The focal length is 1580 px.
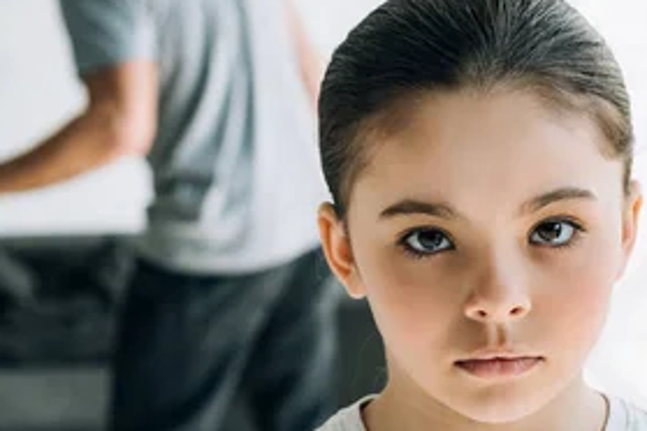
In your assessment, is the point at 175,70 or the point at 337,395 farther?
the point at 337,395

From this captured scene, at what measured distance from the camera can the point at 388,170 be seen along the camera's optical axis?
82cm

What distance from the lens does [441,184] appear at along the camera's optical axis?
0.80m

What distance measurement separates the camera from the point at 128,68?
2.33 metres

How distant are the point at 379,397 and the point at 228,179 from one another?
154 cm

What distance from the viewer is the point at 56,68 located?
17.1ft

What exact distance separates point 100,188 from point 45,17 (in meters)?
0.60

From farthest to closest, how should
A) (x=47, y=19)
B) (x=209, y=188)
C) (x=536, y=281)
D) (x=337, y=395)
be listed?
(x=47, y=19) > (x=337, y=395) > (x=209, y=188) > (x=536, y=281)

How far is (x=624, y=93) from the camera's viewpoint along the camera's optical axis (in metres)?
0.85

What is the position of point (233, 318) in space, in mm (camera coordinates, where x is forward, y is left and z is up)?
(2417, 138, -158)

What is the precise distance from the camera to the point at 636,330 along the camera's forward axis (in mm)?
5974

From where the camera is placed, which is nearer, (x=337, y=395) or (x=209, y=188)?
(x=209, y=188)

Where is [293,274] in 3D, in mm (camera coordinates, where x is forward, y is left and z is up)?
(2493, 48, -93)

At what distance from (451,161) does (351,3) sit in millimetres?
4812

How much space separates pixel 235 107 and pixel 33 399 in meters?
1.46

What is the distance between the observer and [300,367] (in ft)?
8.25

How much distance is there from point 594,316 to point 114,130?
1.59m

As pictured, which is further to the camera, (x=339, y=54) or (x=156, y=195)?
(x=156, y=195)

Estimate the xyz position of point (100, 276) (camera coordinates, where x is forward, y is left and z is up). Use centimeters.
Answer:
(411, 58, -16)

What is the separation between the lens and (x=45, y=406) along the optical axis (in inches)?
142

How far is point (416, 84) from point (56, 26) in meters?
4.52

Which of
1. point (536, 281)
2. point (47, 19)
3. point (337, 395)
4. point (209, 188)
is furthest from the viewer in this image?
point (47, 19)

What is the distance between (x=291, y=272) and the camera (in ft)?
8.16
